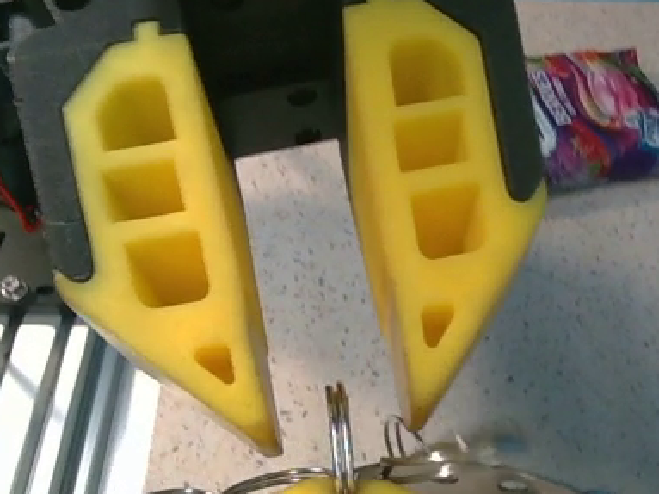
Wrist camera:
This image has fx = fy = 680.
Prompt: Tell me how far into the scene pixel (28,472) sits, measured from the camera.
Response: Roughly 33.3 centimeters from the viewpoint.

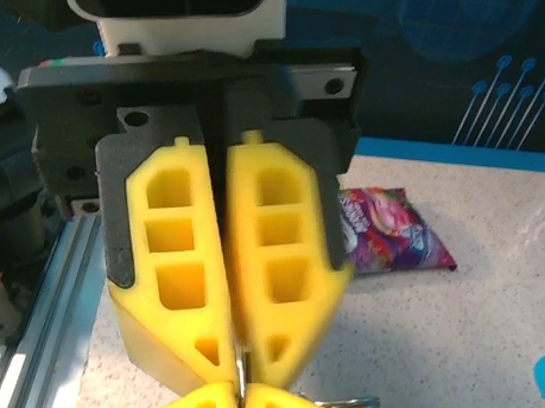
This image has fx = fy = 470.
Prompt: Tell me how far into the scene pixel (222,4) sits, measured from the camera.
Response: Roughly 11.4 centimeters from the viewpoint.

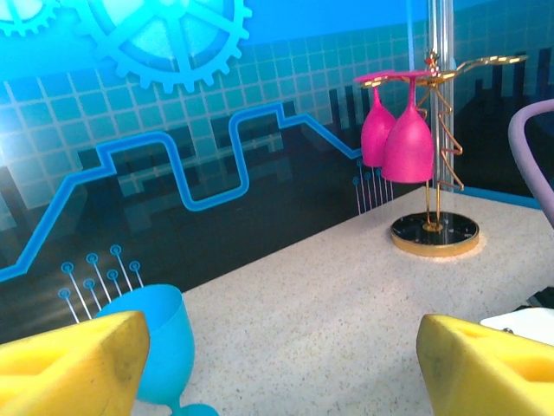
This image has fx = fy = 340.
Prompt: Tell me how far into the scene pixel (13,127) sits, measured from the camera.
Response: Roughly 46.0 centimeters from the viewpoint.

